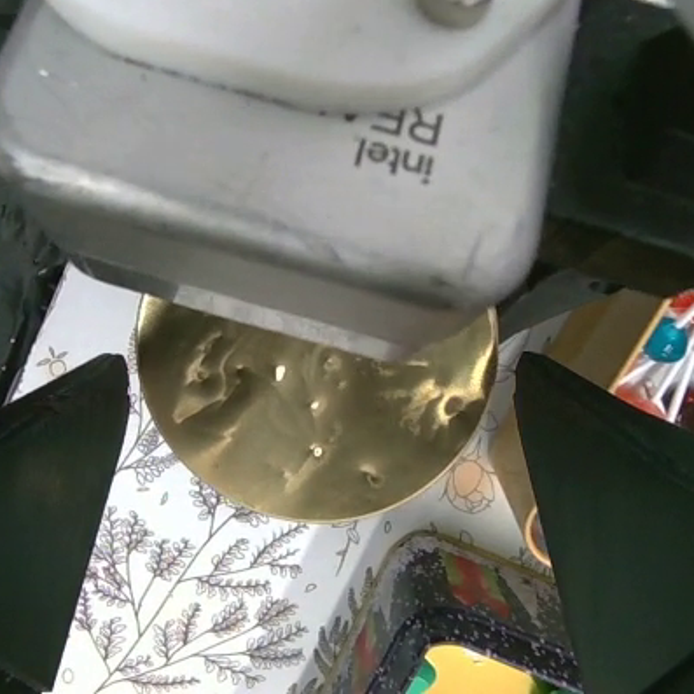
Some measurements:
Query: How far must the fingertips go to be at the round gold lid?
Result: 2 centimetres
